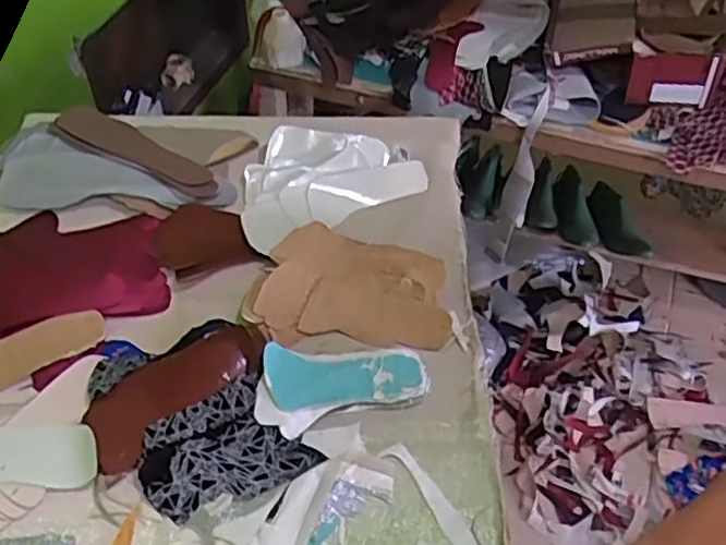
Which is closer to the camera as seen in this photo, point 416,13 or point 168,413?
point 168,413

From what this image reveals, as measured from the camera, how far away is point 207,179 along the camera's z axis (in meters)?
0.926

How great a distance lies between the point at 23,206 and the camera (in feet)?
2.895

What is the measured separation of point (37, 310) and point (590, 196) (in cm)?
124.5

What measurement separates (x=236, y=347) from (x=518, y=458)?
968mm

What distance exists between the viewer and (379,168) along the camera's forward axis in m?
0.928

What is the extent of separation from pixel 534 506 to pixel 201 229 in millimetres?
982

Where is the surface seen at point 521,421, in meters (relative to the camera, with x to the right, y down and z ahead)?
(0.352, 0.331, 1.593)

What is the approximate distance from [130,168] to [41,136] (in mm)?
130

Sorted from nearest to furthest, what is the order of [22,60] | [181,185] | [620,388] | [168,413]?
1. [168,413]
2. [181,185]
3. [22,60]
4. [620,388]

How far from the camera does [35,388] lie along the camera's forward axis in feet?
2.455

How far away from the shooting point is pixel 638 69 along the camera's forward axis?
1.190 metres

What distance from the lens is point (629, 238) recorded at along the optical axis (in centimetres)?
157.4

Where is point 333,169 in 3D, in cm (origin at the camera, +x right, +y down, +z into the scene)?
(-3.8, -13.1, 91.3)

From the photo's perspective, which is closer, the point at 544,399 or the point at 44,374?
the point at 44,374

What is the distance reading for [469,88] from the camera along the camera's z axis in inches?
48.22

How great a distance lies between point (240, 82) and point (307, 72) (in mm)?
721

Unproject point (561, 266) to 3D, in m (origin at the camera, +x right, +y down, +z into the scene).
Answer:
(0.513, -0.015, 1.849)

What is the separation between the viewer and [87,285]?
0.791 m

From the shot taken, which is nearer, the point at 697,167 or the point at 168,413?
the point at 168,413

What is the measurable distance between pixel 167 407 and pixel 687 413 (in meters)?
1.299

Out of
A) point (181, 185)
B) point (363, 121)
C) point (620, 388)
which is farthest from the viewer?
point (620, 388)

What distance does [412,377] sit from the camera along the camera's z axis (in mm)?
755
